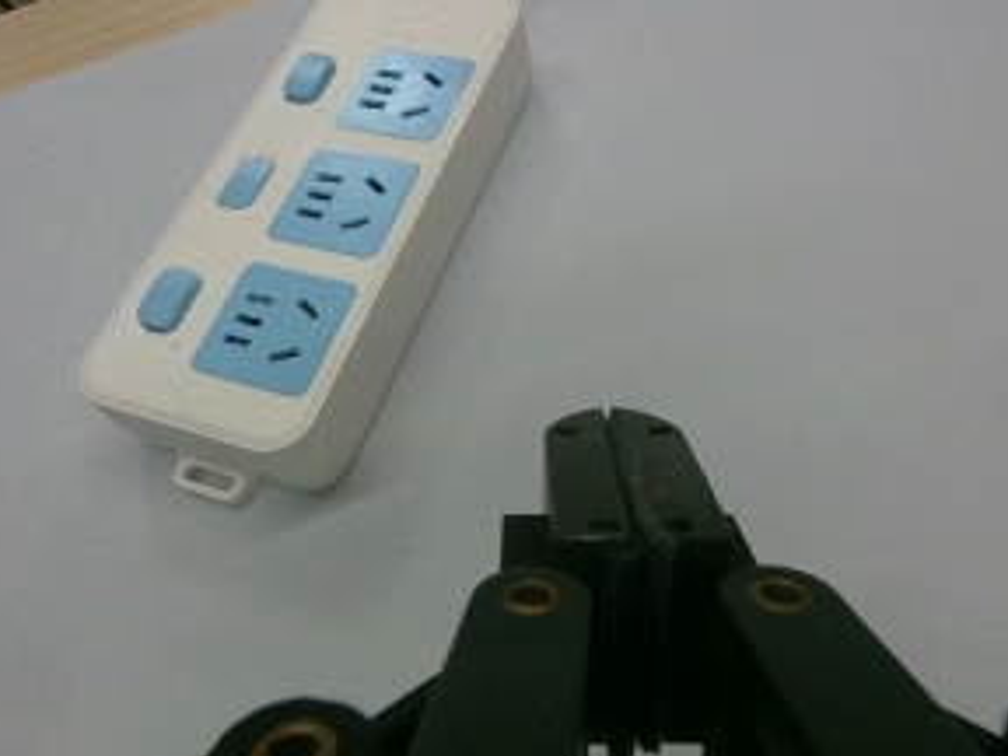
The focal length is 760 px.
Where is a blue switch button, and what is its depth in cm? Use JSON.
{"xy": [166, 302], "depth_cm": 19.7}
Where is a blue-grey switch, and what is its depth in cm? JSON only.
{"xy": [250, 176], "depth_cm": 21.6}
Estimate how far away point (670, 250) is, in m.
0.223
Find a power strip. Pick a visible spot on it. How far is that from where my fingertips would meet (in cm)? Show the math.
Where the fingertips would meet: at (610, 471), depth ≈ 11.4 cm
Power strip: at (250, 344), depth ≈ 19.0 cm
Ahead = object depth − fingertip depth = 19.0 − 11.4 = 7.6 cm
Right of the fingertips ≈ -8.4 cm
Down from the fingertips ≈ -2.7 cm
Straight-line distance = √(ahead² + right² + down²) = √(7.6² + (-8.4)² + (-2.7)²) = 11.6 cm
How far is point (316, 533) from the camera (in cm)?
19.7
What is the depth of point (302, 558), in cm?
19.5
